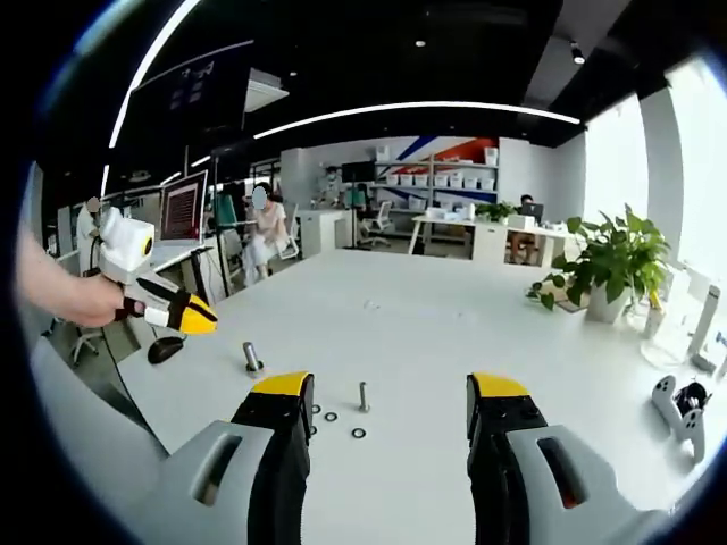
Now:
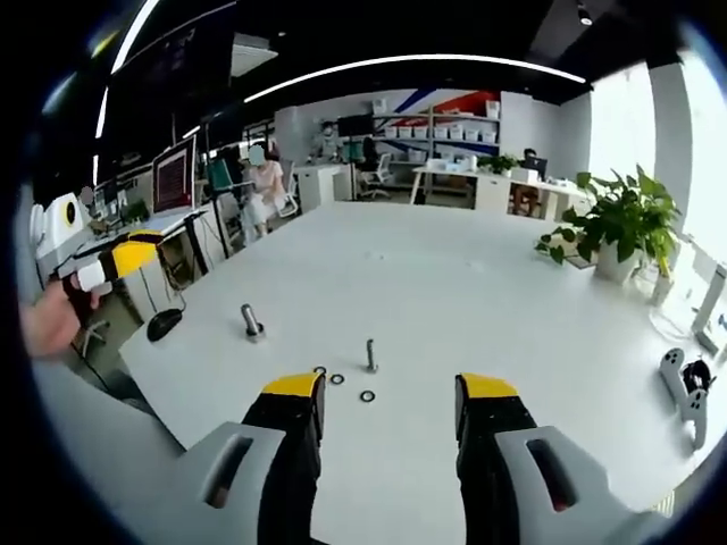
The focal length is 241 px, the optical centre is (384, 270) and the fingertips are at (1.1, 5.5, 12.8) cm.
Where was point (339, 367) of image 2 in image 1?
[332, 405]
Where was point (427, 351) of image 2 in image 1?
[417, 393]
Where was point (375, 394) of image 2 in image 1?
[366, 431]
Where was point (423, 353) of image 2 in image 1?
[413, 395]
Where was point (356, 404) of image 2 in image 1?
[347, 440]
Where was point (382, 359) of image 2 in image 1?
[373, 400]
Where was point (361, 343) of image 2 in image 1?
[355, 385]
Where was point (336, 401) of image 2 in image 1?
[329, 436]
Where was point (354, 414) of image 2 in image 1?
[346, 449]
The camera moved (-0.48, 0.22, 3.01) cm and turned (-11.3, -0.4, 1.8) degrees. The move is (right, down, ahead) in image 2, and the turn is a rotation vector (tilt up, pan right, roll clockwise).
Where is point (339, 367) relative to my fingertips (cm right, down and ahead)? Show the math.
Match in image 1: (332, 405)
Lens distortion: too large to triangulate
Depth ≈ 32.1 cm
Right of the camera ≈ -6.5 cm
Down from the camera ≈ 13.9 cm
Offset = (right, down, depth) − fingertips = (-6.5, 13.9, 32.1) − (1.1, 5.5, 12.8) = (-7.6, 8.4, 19.3) cm
Would the fingertips close on that exact spot? no
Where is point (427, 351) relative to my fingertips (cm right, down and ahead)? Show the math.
Match in image 1: (417, 393)
Lens distortion: too large to triangulate
Depth ≈ 34.4 cm
Right of the camera ≈ 6.5 cm
Down from the camera ≈ 12.2 cm
Offset = (right, down, depth) − fingertips = (6.5, 12.2, 34.4) − (1.1, 5.5, 12.8) = (5.4, 6.7, 21.6) cm
Would the fingertips close on that exact spot? no
